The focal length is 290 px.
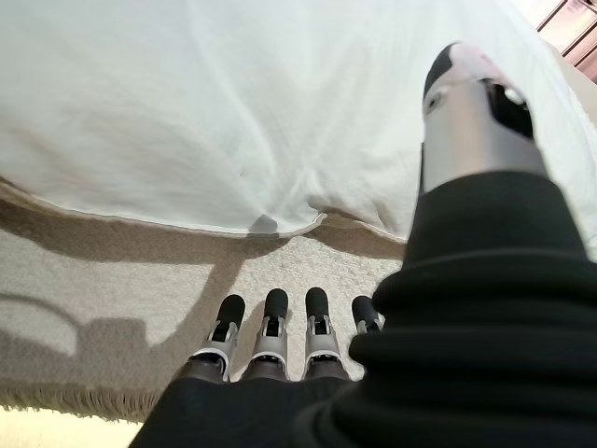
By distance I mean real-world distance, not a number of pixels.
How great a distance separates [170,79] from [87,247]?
3.83 inches

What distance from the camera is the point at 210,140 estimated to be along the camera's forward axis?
14.5 centimetres

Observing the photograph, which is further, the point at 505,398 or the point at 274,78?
the point at 274,78

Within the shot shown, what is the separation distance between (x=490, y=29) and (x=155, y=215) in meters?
0.248

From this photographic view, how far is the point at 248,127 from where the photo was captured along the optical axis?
5.96 inches

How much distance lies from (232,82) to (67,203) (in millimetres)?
101

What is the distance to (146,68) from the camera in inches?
5.13

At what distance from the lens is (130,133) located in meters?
0.139

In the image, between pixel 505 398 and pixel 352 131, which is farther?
pixel 352 131

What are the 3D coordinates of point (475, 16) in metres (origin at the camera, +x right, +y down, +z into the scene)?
(0.118, -0.142, 0.192)

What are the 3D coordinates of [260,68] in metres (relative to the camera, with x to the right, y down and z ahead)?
(-0.019, -0.082, 0.147)

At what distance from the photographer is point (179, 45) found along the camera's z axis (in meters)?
0.132

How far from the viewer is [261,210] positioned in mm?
164

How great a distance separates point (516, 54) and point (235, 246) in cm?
23.6

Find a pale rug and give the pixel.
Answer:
[121, 299]

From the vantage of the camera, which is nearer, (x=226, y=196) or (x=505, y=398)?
(x=505, y=398)

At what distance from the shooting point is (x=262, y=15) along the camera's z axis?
0.142 metres

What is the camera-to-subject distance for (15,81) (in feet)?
0.381
